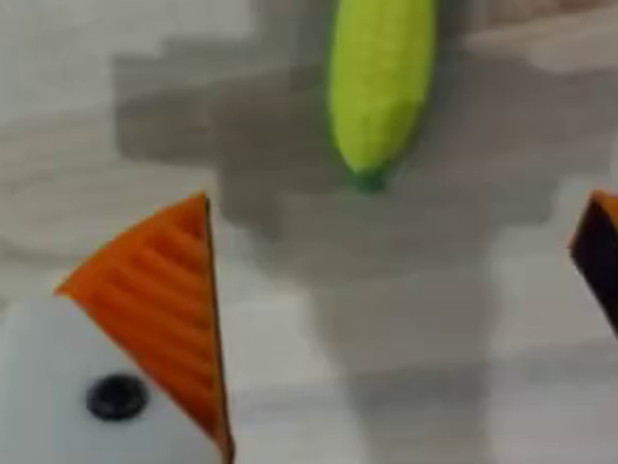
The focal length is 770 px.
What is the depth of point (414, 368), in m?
0.319
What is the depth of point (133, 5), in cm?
28.0
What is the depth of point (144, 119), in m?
0.293
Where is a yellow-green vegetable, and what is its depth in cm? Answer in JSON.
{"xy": [382, 47], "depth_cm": 23.9}
